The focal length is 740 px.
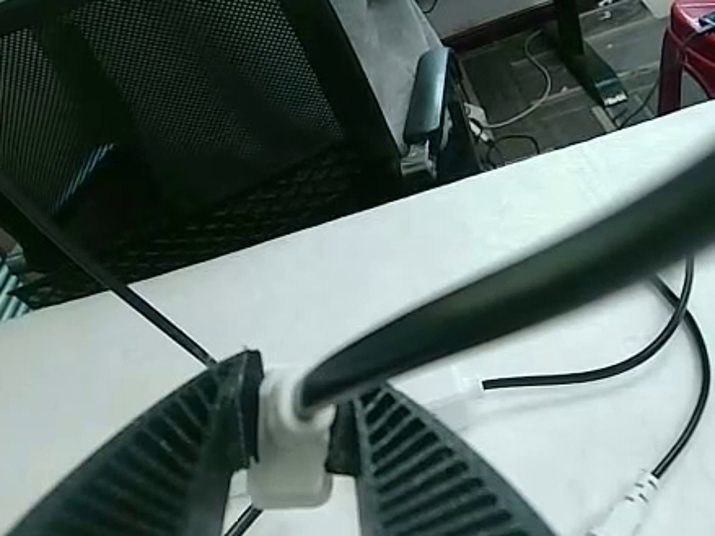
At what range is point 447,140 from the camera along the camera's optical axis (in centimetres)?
73.3

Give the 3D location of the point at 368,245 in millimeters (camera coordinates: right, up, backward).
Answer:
(7, 14, -447)

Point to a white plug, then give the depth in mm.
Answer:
(284, 463), 125 mm

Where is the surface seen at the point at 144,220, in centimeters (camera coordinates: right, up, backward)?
(-21.3, 4.7, -72.4)

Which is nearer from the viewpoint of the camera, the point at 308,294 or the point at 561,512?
the point at 561,512

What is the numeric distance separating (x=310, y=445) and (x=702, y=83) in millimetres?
996

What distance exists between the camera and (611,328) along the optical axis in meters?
0.346

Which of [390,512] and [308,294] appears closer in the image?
[390,512]

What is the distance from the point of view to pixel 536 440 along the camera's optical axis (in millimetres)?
315

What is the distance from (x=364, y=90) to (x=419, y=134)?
9.8 cm

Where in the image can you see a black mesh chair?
[202, 82]

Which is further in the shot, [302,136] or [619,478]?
[302,136]

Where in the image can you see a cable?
[618,522]

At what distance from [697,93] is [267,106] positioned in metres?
0.675

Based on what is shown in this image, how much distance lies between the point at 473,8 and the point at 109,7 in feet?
3.905

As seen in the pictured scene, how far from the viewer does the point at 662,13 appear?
1.487 metres

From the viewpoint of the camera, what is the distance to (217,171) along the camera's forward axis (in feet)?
2.197

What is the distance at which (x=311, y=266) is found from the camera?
452 millimetres

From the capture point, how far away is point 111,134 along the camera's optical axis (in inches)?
24.71

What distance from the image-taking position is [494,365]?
13.87 inches
